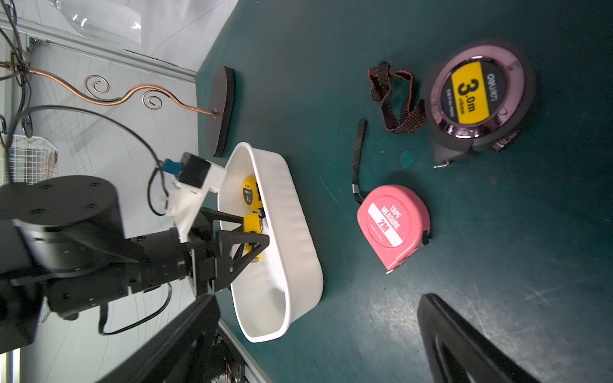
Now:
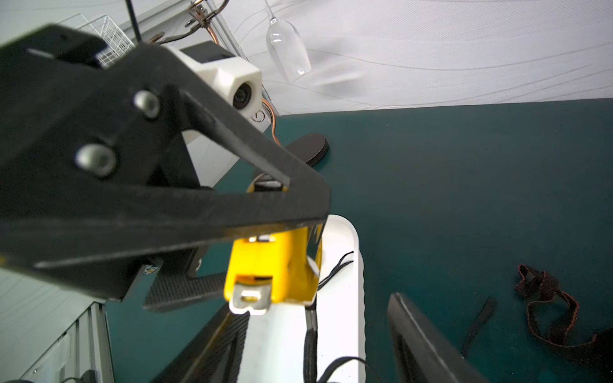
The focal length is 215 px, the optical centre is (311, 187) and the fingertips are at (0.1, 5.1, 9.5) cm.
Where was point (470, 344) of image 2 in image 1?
[359, 171]
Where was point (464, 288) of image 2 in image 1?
[344, 126]
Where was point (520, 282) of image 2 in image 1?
[372, 88]
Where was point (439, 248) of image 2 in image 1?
[323, 103]
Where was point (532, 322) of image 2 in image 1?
[388, 117]
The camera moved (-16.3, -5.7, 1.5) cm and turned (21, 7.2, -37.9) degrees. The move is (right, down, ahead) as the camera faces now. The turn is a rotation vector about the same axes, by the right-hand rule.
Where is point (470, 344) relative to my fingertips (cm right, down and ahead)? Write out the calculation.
In image 1: (359, 171)
Lens distortion: small
Without the rotation = (359, 171) rotated by (-21, -7.2, 37.9) degrees = (308, 272)
Disparity in x = 308 - 470 = -162 px
Pixels from centre = 308 - 311 = -3 px
Depth = (focal length * move right - pixels from centre * move ahead) / disparity = (215 * (-16.3) - (-3) * 1.5) / (-162) = (-3504.5 - (-4.5)) / (-162) = -3500 / (-162) = 21.6 cm
Right of the camera ~ 16.0 cm
Down from the camera ~ 14.8 cm
Offset = (right, down, depth) - fingertips = (16.0, 14.8, 21.6) - (0.1, 5.1, 9.5) = (15.9, 9.7, 12.1) cm
Between the fingers? no
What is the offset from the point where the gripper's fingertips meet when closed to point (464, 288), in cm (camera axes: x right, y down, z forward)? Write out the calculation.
In image 1: (344, 126)
Lens distortion: small
Without the rotation = (344, 126) rotated by (-21, -7.2, 37.9) degrees = (322, 225)
Disparity in x = 322 - 464 = -142 px
Pixels from centre = 322 - 311 = 11 px
Depth = (focal length * move right - pixels from centre * move ahead) / disparity = (215 * (-16.3) - 11 * 1.5) / (-142) = (-3504.5 - 16.5) / (-142) = -3521 / (-142) = 24.8 cm
Right of the camera ~ 17.6 cm
Down from the camera ~ 10.8 cm
Offset = (right, down, depth) - fingertips = (17.6, 10.8, 24.8) - (0.1, 5.1, 9.5) = (17.5, 5.7, 15.3) cm
Between the fingers? no
